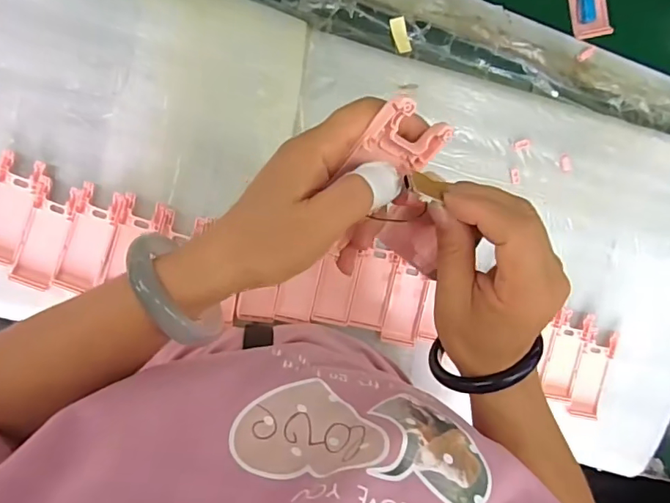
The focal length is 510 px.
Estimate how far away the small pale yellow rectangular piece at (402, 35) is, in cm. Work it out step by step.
Endpoints: (395, 17), (406, 55)
Actual size ≈ 4.1 cm
Size in pixels = √((406 − 395)² + (55 − 17)²) = 40 px
Depth = focal length × actual size ÷ size in pixels = 510 × 4.1 ÷ 40 = 52.3 cm
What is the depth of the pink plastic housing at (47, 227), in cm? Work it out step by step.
Endpoints: (72, 190), (38, 289)
Actual size ≈ 10.0 cm
Size in pixels = √((72 − 38)² + (289 − 190)²) = 105 px
Depth = focal length × actual size ÷ size in pixels = 510 × 10.0 ÷ 105 = 48.6 cm
